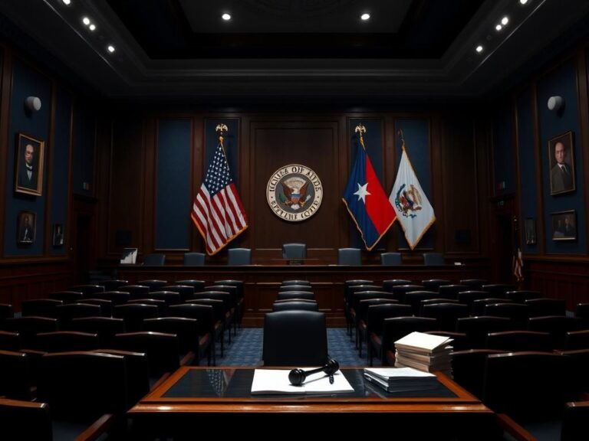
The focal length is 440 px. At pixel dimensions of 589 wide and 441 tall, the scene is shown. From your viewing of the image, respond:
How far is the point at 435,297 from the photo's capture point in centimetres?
489

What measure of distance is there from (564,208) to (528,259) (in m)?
1.45

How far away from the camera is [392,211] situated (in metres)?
10.0

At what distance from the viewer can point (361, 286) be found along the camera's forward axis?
18.5 ft

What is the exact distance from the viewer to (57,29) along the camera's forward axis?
725 centimetres

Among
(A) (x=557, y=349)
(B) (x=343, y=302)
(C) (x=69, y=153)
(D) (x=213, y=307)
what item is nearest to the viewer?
(A) (x=557, y=349)

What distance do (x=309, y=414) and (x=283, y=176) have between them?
9.10 m

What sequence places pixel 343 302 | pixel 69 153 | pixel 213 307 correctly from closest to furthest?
pixel 213 307
pixel 343 302
pixel 69 153

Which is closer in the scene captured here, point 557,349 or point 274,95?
point 557,349

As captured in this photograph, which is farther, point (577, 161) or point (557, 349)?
point (577, 161)

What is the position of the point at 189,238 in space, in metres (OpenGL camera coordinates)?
(-2.45, -0.42, -10.20)

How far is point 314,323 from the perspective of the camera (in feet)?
9.51

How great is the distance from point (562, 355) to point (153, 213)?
31.3 feet

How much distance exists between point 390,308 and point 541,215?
5775mm

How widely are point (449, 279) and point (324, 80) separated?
5.08m

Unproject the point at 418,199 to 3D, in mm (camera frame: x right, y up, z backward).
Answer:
(2888, 492, -10156)

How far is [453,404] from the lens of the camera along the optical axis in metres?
1.52

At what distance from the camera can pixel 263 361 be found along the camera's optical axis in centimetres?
286

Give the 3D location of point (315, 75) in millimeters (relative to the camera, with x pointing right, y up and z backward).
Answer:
(462, 3180, -9531)

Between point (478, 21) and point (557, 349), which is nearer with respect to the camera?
point (557, 349)

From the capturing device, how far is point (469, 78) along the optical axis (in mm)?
9359

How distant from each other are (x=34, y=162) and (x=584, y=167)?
367 inches

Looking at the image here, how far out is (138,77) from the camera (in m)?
9.54
